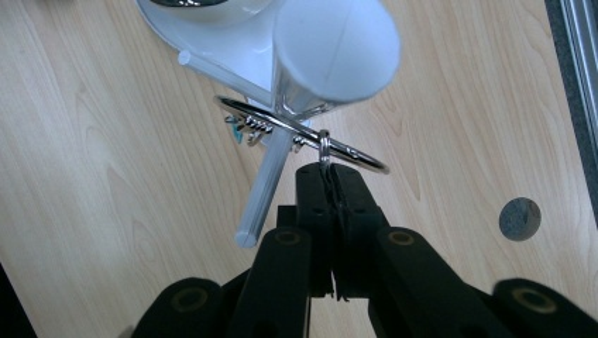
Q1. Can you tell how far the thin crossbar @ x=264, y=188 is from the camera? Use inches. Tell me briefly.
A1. Around 3.3 inches.

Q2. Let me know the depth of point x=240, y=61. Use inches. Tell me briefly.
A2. Somewhere near 11.2 inches.

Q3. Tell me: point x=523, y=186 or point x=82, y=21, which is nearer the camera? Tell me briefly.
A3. Going with point x=82, y=21.

